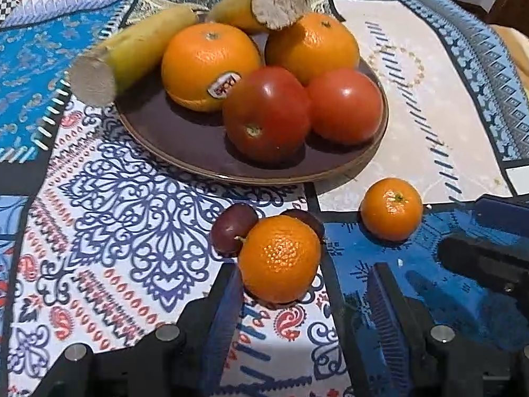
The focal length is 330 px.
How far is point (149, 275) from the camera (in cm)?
13.3
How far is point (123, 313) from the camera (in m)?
0.118
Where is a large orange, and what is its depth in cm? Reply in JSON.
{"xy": [207, 56], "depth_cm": 16.5}
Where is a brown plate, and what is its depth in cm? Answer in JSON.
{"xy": [181, 137], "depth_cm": 17.5}
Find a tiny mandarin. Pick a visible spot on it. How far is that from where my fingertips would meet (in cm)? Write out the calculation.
Where the fingertips would meet: pixel (306, 273), depth ≈ 13.1 cm
Tiny mandarin: pixel (392, 206), depth ≈ 16.5 cm
Forward = object depth − fingertip depth = 16.5 − 13.1 = 3.4 cm
Right of the fingertips ≈ 4.4 cm
Down from the fingertips ≈ -2.5 cm
Total distance = √(forward² + right² + down²) = √(3.4² + 4.4² + (-2.5)²) = 6.1 cm
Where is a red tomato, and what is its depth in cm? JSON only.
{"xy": [266, 109], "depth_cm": 15.3}
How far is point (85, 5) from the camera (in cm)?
28.6
